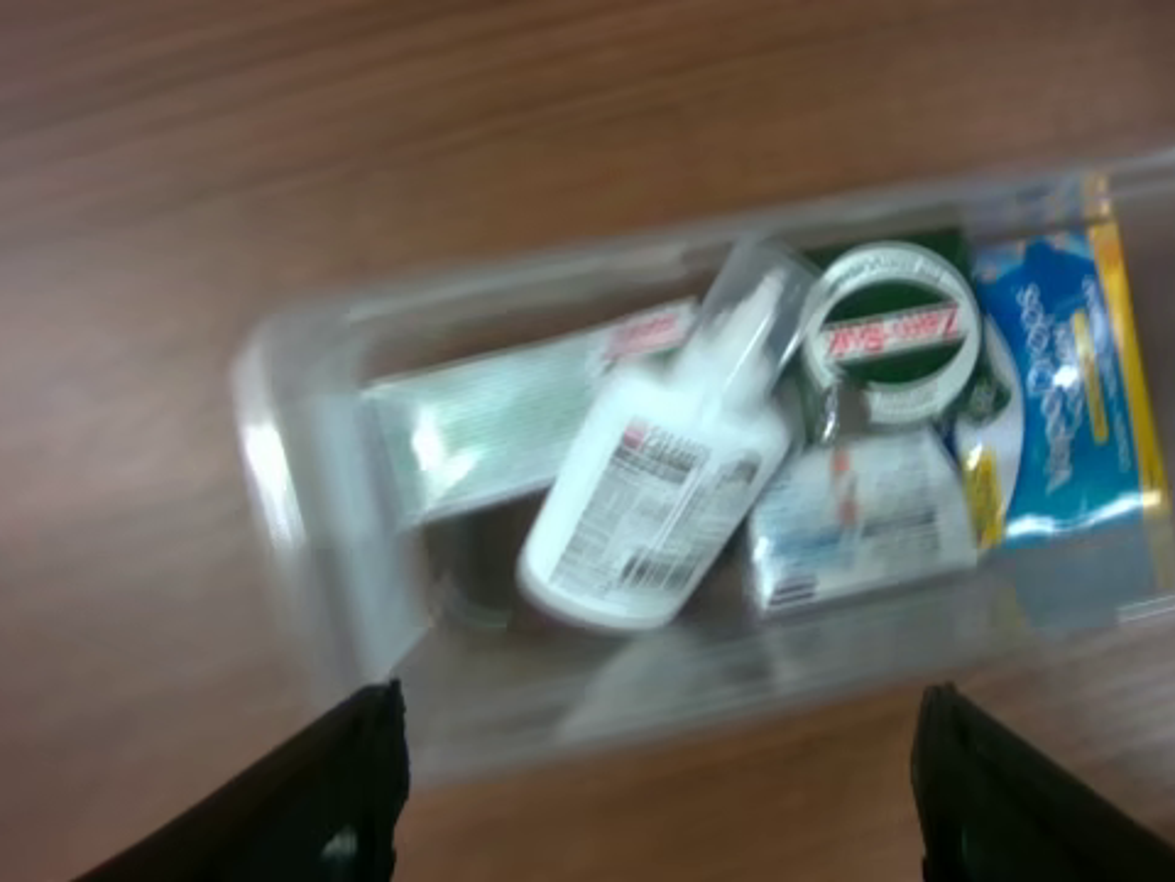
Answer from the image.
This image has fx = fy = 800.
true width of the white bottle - 6 centimetres
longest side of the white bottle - 14 centimetres
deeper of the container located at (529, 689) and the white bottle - the container
